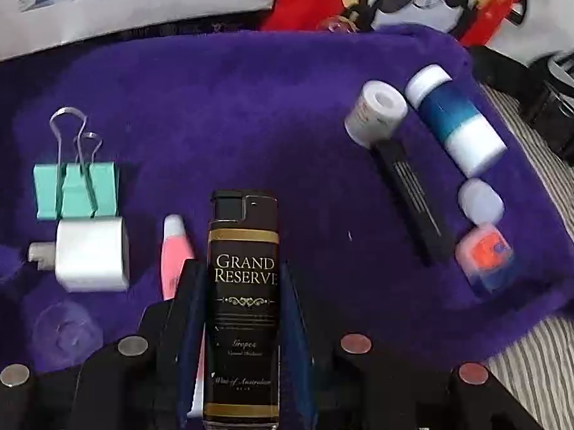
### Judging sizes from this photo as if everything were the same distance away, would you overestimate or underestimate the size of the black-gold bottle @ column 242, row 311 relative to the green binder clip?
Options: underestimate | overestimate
overestimate

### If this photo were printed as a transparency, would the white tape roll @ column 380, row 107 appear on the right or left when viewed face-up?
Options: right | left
right

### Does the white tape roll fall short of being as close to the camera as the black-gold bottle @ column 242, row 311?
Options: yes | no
yes

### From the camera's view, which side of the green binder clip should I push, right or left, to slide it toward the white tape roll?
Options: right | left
left

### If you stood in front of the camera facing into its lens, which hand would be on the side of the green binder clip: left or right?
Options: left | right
right

